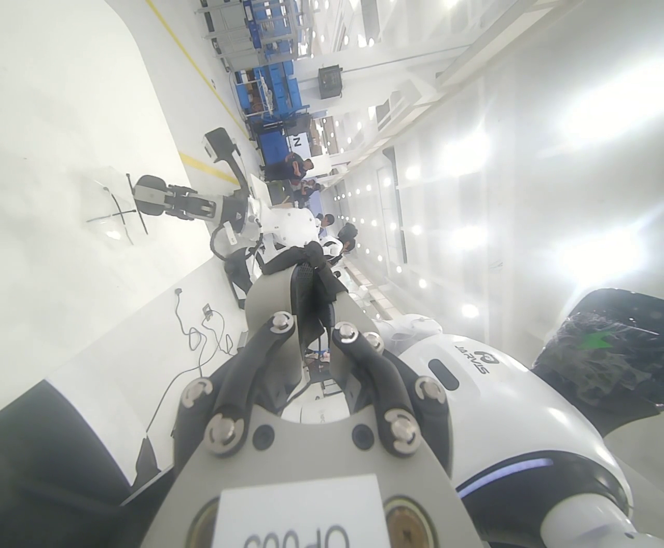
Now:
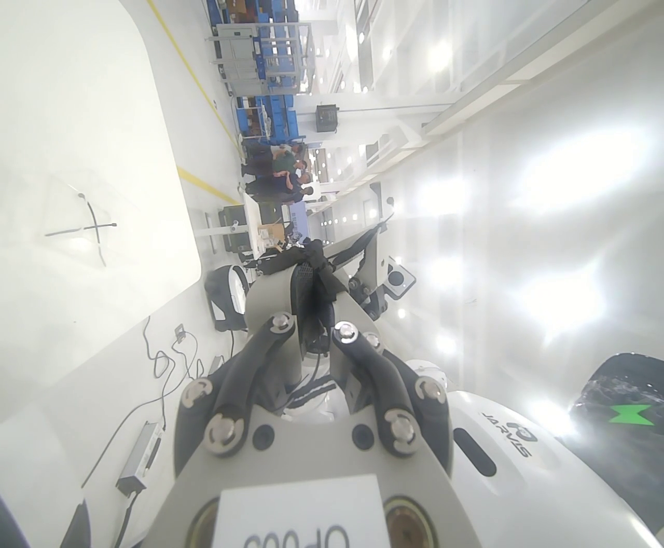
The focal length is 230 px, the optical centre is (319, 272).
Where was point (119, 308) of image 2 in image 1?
[148, 278]
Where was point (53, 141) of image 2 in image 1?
[77, 145]
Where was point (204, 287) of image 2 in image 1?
[224, 269]
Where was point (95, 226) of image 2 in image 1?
[120, 213]
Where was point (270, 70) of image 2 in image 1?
[265, 36]
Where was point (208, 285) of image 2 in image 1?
[228, 268]
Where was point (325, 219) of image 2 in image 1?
[338, 193]
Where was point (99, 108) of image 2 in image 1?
[106, 110]
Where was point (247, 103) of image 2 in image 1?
[246, 76]
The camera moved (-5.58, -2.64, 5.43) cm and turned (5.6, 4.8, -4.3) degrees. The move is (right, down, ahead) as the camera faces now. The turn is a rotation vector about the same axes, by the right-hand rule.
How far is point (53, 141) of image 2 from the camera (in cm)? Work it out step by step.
Same point in image 1: (77, 145)
Lens distortion: small
With the camera's turn undone = (77, 145) rotated by (-5.6, -4.8, 4.3) degrees = (58, 144)
Parallax in x = 58 - 53 = 5 px, too small to triangulate
Estimated depth ~ 28.0 cm
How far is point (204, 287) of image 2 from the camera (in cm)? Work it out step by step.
Same point in image 1: (224, 269)
Lens distortion: small
With the camera's turn undone = (224, 269) rotated by (-5.6, -4.8, 4.3) degrees = (200, 284)
Parallax in x = 200 - 204 = -4 px, too small to triangulate
Estimated depth ~ 231.2 cm
